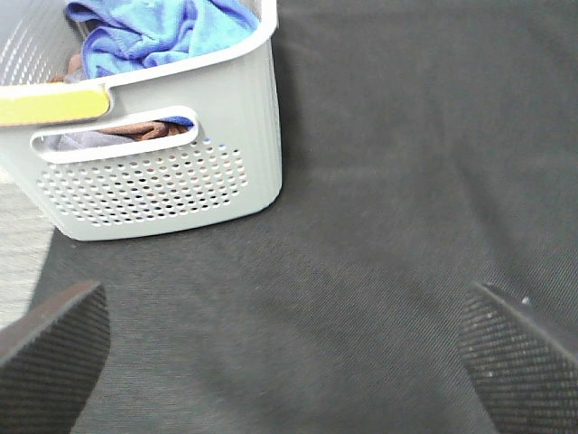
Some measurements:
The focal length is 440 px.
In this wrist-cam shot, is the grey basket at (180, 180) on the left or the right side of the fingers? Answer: Left
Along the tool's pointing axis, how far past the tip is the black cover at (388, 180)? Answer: 0.338 metres
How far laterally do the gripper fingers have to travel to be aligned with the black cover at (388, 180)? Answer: Right: 0.111 metres
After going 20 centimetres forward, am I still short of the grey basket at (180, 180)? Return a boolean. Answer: True
